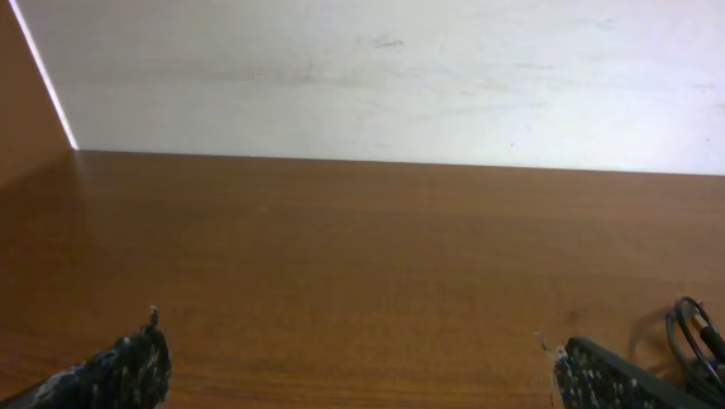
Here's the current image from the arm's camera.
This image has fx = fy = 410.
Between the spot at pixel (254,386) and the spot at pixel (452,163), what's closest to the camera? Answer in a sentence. Comparing the spot at pixel (254,386) and the spot at pixel (452,163), the smaller distance from the camera belongs to the spot at pixel (254,386).
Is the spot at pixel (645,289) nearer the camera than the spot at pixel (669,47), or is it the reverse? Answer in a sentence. Between the spot at pixel (669,47) and the spot at pixel (645,289), the nearer to the camera turns out to be the spot at pixel (645,289).
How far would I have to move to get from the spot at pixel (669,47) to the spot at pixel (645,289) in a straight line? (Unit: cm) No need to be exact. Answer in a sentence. Measured in 3D, the distance from the spot at pixel (669,47) to the spot at pixel (645,289) is 34 cm.
